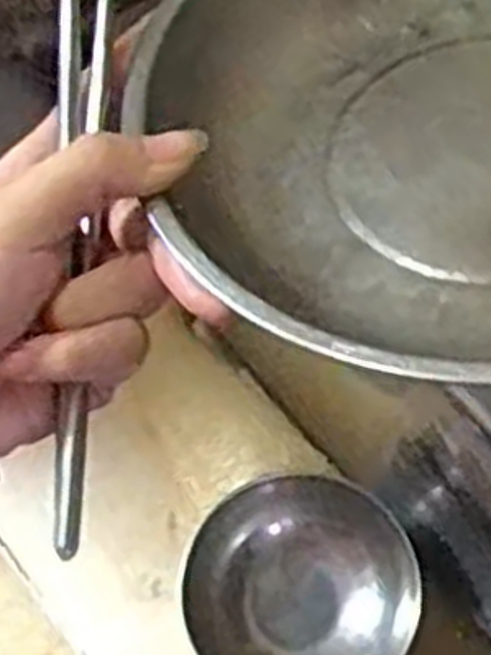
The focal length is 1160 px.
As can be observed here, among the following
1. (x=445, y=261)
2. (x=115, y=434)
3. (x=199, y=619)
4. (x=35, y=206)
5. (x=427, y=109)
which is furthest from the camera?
(x=115, y=434)

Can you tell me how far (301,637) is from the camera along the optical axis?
0.57 m

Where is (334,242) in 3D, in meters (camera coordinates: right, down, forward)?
(0.026, -0.025, 0.336)

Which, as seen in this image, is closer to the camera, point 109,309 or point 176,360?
point 109,309

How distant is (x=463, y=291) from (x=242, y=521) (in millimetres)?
277

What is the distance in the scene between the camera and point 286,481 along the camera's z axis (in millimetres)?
571

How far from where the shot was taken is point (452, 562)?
0.65 metres

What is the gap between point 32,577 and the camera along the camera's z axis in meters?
0.66

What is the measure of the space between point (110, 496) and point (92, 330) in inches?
14.45

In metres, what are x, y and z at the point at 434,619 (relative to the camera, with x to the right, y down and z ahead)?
(0.109, 0.168, 0.659)

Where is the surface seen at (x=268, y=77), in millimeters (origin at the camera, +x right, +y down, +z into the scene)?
(8, -79, 369)

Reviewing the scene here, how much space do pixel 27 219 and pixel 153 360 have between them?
39.0cm

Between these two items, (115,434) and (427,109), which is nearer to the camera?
(427,109)

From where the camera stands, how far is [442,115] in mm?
366

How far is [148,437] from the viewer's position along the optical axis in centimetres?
66.8

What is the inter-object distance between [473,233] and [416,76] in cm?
7.3

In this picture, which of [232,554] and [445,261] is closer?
[445,261]

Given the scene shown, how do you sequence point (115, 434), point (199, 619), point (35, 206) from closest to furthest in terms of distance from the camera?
1. point (35, 206)
2. point (199, 619)
3. point (115, 434)

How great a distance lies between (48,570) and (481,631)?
249mm

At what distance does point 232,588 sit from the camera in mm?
553

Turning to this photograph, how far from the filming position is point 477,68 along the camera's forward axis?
1.215ft

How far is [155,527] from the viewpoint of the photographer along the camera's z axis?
64.6cm

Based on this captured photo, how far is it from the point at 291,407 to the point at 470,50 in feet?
1.05
